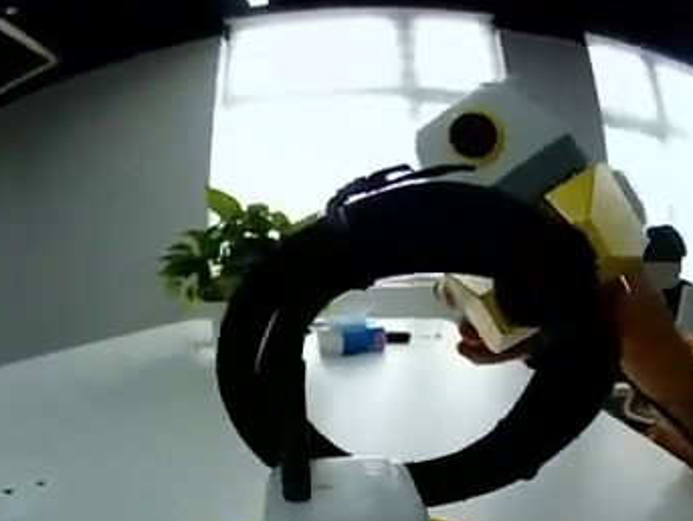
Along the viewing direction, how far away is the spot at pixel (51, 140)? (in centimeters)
Looks like 235.9cm.
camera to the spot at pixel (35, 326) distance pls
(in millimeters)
It's 2268mm away.
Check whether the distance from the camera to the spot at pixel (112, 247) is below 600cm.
Yes
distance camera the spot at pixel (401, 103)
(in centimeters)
Maybe 240.2cm.
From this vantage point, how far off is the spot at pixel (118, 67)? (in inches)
I'd say 94.3in.
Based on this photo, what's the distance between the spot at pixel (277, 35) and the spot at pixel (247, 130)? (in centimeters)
Close to 69.0cm.
